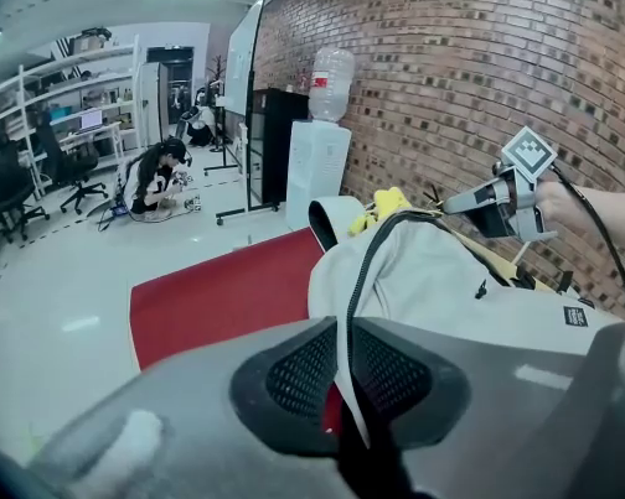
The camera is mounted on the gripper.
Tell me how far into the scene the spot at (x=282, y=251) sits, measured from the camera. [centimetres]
26.6cm
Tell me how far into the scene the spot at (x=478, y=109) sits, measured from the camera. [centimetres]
50.8cm
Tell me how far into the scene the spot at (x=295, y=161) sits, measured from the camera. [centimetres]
116.3cm
